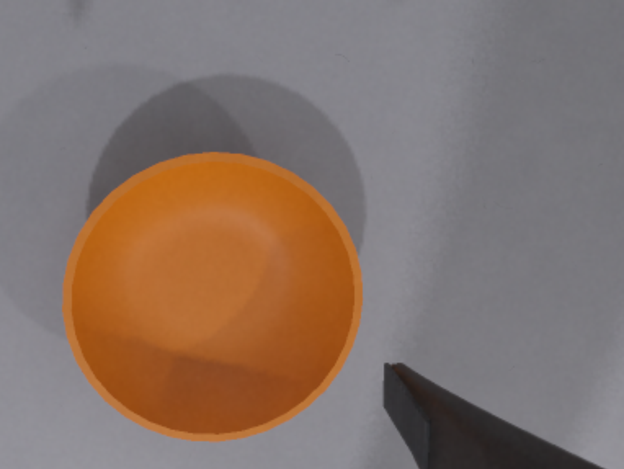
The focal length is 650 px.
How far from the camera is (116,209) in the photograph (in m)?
0.214

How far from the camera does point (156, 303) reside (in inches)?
9.49

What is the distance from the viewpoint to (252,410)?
23.9 centimetres

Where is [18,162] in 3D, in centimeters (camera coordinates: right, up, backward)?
(-10.5, 2.6, -22.5)

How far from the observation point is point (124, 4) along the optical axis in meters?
0.224

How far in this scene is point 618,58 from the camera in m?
0.268

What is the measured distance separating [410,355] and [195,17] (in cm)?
15.6

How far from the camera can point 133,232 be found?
229 millimetres

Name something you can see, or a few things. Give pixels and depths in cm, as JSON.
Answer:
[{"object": "bowl", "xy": [213, 296], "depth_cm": 24.6}]

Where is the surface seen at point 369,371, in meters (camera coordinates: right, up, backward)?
(0.023, -0.057, -0.270)

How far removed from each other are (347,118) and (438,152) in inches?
1.52

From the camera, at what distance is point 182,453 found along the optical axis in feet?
0.849

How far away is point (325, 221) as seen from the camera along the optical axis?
0.747ft
